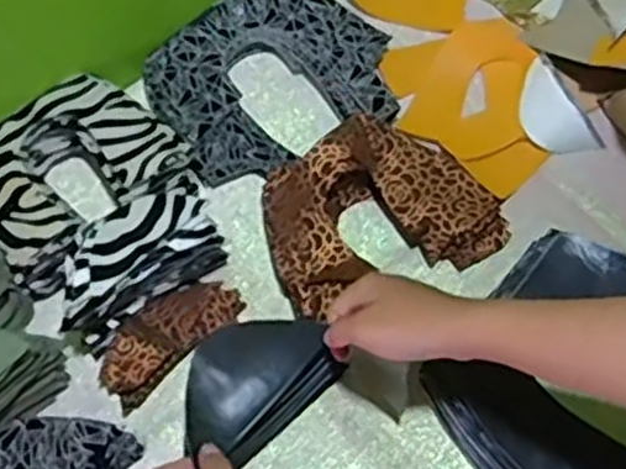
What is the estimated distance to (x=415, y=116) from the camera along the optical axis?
771 mm

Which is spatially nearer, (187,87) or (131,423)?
(131,423)

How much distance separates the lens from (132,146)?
0.704m

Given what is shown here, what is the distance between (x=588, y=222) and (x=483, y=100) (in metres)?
0.143

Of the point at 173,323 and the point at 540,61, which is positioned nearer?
the point at 173,323

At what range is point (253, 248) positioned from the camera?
2.348 ft

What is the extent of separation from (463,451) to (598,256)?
0.179 m

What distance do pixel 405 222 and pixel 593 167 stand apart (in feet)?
0.569

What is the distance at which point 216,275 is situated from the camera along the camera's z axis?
682mm

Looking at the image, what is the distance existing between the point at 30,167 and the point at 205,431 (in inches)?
10.49

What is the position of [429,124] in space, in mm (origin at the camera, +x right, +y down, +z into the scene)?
(102, -97, 767)

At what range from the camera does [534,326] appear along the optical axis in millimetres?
502

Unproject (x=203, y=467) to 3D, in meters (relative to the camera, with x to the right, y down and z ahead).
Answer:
(-0.071, 0.151, 0.573)

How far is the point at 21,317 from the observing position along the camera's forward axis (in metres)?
0.686

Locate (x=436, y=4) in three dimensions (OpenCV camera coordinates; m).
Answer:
(0.113, -0.212, 0.802)

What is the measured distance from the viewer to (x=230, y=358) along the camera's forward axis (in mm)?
632

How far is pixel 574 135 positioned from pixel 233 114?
28.8cm

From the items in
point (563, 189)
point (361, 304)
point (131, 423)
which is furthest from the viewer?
point (563, 189)

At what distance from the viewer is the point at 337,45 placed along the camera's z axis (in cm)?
76.6

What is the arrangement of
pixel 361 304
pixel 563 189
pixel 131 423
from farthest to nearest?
1. pixel 563 189
2. pixel 131 423
3. pixel 361 304

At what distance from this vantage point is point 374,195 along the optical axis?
715 millimetres

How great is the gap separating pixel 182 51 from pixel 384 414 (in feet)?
1.175

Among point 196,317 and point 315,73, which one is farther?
point 315,73
